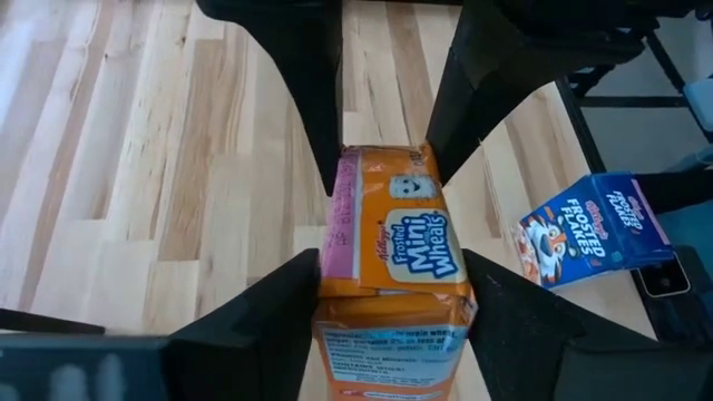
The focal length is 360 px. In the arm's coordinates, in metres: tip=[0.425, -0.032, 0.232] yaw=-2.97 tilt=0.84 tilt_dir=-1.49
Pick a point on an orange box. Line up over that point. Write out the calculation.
Orange box: at (394, 313)
Going straight down, the gripper lands at: (392, 266)
Offset right in the image ~ -0.003 m
Offset up in the image ~ -0.017 m
Image right, in the arm's axes = (cos(yaw), sin(yaw)) = (cos(-2.97), sin(-2.97)) = (-0.985, -0.171)
Image up, in the arm's axes = (-sin(yaw), cos(yaw)) = (0.171, -0.985)
Move = offset right * image right + offset up * image up = -0.003 * (-0.985, -0.171) + (-0.017) * (0.171, -0.985) = (0.000, 0.017) m
Target = tip + move = (0.425, -0.032) + (0.000, 0.017) = (0.425, -0.015) m
Length of the move = sqrt(0.000**2 + 0.017**2) = 0.017 m
Lined up before the move (within 0.02 m)? 0.017 < 0.02, so yes
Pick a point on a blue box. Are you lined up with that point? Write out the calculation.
Blue box: at (591, 234)
Going straight down, the gripper lands at: (392, 266)
Offset right in the image ~ 0.191 m
Offset up in the image ~ 0.079 m
Image right, in the arm's axes = (cos(yaw), sin(yaw)) = (cos(-2.97), sin(-2.97)) = (-0.985, -0.171)
Image up, in the arm's axes = (-sin(yaw), cos(yaw)) = (0.171, -0.985)
Move = offset right * image right + offset up * image up = 0.191 * (-0.985, -0.171) + 0.079 * (0.171, -0.985) = (-0.175, -0.110) m
Target = tip + move = (0.425, -0.032) + (-0.175, -0.110) = (0.250, -0.142) m
Length of the move = sqrt((-0.175)**2 + (-0.110)**2) = 0.207 m
Lined up (within 0.02 m)? 0.207 >= 0.02, so no
